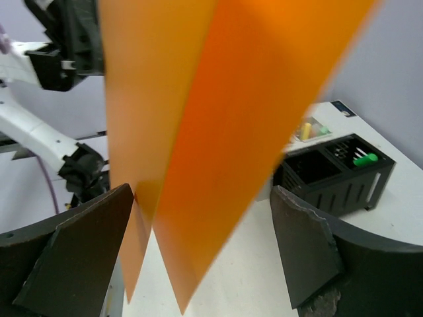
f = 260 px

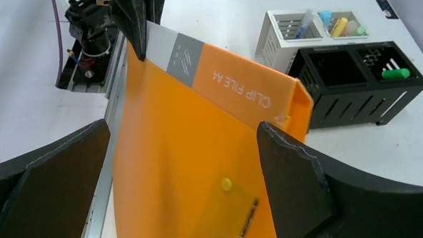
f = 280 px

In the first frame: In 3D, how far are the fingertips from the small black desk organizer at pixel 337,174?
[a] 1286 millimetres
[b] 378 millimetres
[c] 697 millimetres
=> b
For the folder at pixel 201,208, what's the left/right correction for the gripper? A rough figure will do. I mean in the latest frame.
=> 11 millimetres right
